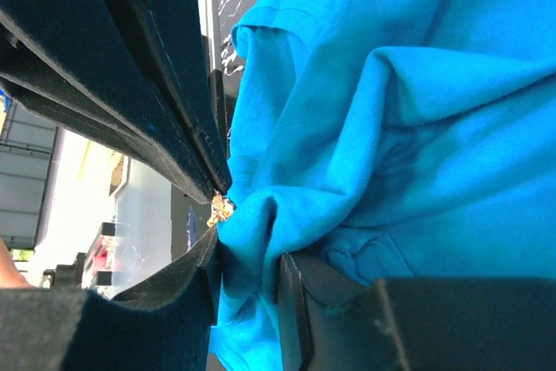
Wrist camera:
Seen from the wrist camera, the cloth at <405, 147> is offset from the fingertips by 7cm right.
